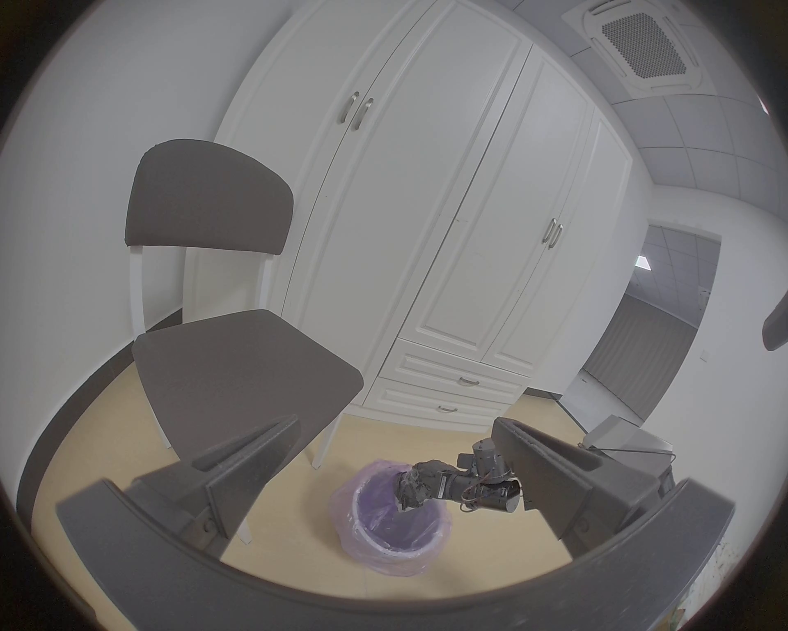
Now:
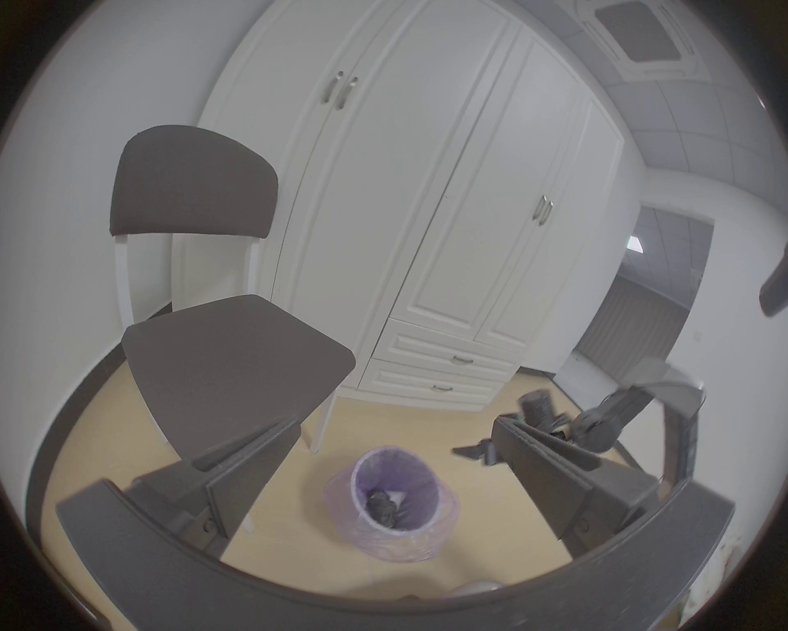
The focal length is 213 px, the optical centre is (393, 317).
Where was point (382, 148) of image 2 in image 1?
[396, 171]
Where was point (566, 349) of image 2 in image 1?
[572, 370]
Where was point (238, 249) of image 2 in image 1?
[251, 265]
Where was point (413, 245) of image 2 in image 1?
[424, 267]
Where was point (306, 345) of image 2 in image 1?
[315, 364]
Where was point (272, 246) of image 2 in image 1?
[285, 262]
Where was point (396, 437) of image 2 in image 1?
[399, 456]
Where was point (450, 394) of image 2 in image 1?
[455, 415]
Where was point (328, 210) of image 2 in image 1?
[342, 230]
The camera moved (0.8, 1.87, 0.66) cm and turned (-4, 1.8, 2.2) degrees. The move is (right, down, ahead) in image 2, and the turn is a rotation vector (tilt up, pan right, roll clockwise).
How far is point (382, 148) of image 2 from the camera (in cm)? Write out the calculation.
Same point in image 1: (396, 171)
Lens distortion: too large to triangulate
Depth ≈ 50.1 cm
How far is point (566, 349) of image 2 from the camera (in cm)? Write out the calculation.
Same point in image 1: (572, 370)
Lens distortion: too large to triangulate
Depth ≈ 202.4 cm
